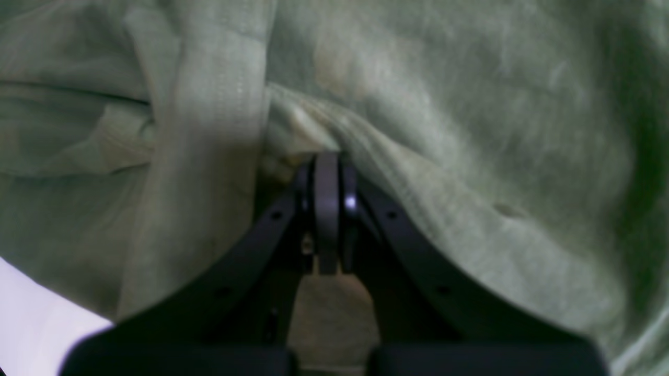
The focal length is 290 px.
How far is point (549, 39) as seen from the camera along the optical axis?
13.2 centimetres

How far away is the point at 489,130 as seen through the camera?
0.132 m

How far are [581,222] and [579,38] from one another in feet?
0.280

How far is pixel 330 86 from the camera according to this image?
129 millimetres

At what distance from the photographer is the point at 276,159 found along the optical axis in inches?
4.84

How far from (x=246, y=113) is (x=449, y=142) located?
89mm

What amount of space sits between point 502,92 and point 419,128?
4.4cm

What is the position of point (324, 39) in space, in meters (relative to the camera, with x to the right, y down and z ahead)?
(-0.005, -0.067, 0.129)

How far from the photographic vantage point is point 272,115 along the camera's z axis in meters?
0.120

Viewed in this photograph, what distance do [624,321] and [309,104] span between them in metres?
0.162

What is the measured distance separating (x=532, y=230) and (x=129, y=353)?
0.141 meters

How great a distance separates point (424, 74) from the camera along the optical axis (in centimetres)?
13.2

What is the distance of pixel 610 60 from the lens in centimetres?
12.9

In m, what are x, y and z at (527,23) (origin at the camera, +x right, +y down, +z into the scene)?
(0.089, -0.077, 0.132)

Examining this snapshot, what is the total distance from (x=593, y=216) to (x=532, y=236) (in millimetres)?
35

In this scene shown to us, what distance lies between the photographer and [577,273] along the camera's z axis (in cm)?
12.1

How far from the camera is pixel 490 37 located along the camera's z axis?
13.2 centimetres

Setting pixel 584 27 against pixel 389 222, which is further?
pixel 584 27

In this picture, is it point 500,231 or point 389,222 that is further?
point 500,231

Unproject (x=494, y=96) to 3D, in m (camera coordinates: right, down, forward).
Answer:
(0.074, -0.043, 0.133)
